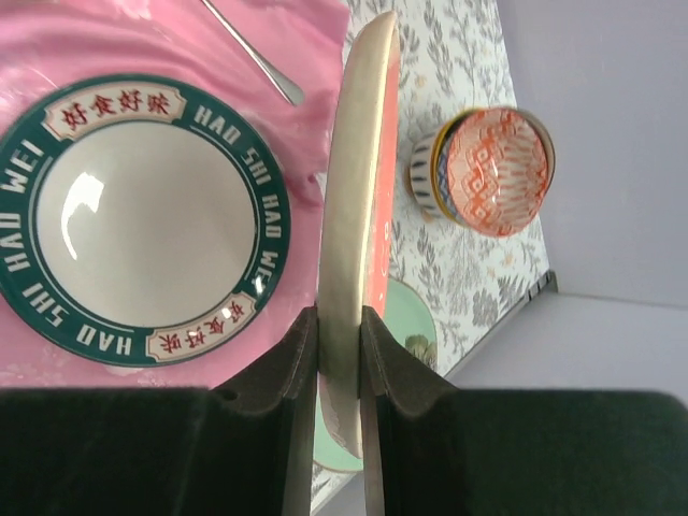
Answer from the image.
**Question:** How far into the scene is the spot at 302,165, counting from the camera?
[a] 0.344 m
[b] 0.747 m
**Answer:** [a]

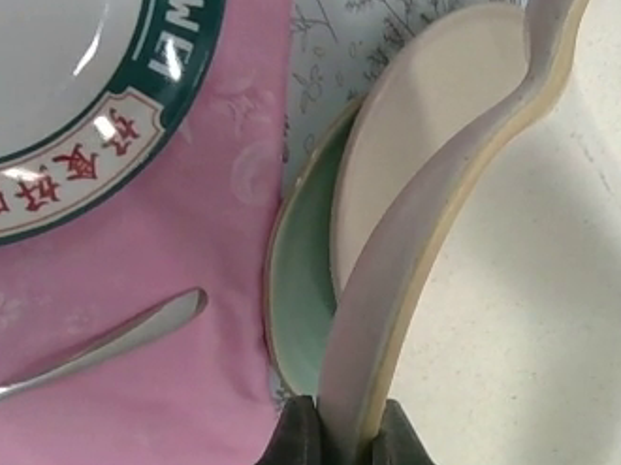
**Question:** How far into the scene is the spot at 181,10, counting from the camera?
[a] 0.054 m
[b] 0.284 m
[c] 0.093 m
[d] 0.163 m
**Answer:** [b]

